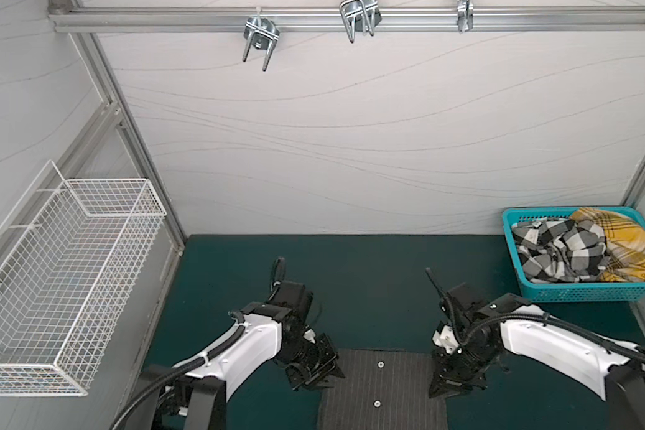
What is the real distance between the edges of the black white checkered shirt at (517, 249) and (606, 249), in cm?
19.8
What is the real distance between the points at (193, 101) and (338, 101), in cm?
30.9
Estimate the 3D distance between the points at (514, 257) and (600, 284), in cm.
21.8
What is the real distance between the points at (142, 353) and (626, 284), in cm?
113.6
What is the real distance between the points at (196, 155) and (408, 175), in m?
0.51
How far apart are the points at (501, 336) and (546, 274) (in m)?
0.48
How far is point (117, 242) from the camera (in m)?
0.68
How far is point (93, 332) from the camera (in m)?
0.62
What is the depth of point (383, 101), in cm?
96.5
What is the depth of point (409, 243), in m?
1.22
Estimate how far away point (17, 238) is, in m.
0.68
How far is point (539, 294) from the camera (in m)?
1.07
